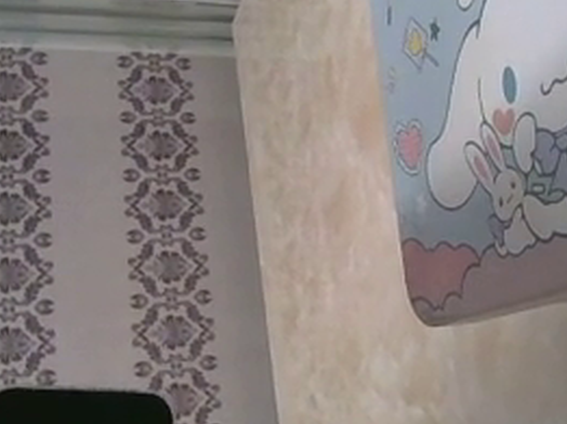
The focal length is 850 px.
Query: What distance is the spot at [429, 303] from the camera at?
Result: About 22.5 centimetres
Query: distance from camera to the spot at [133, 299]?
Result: About 77.5 centimetres
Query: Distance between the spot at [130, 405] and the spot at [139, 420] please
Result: About 0.4 centimetres
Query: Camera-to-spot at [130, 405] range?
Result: About 20.5 centimetres
